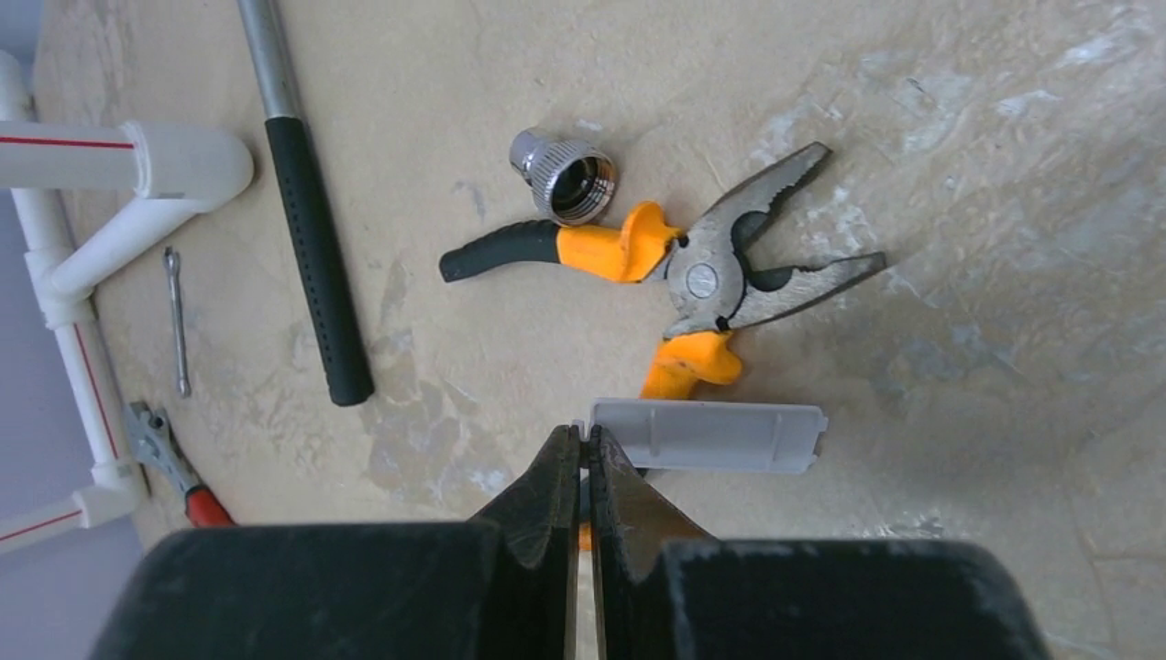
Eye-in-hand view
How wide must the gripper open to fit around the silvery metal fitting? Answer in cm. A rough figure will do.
approximately 2 cm
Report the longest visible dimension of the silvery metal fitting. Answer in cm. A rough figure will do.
approximately 3 cm
